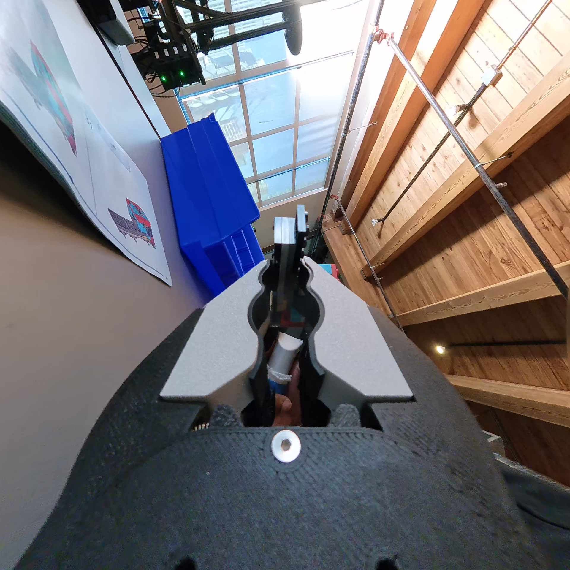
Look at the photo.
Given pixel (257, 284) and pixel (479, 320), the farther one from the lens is pixel (479, 320).
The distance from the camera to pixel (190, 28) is 114 cm.
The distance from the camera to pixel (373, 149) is 358 cm.
